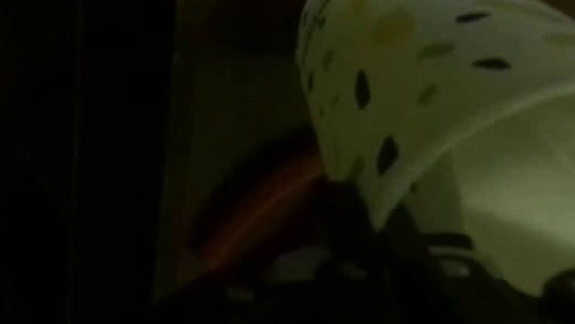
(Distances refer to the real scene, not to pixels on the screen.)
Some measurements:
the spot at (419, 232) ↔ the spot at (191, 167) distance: 13.9 centimetres
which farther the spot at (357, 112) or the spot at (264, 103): The spot at (264, 103)
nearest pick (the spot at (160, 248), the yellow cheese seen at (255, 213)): Not found
